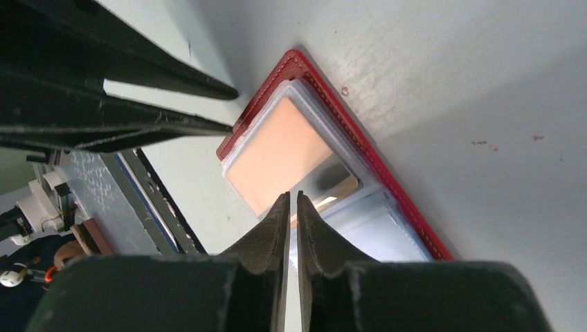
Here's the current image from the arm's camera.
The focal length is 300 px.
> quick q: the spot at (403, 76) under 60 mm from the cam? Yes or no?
No.
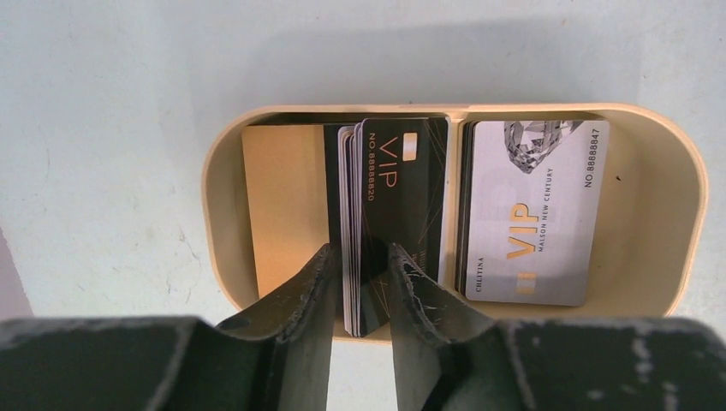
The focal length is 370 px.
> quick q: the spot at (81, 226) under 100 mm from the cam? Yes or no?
No.
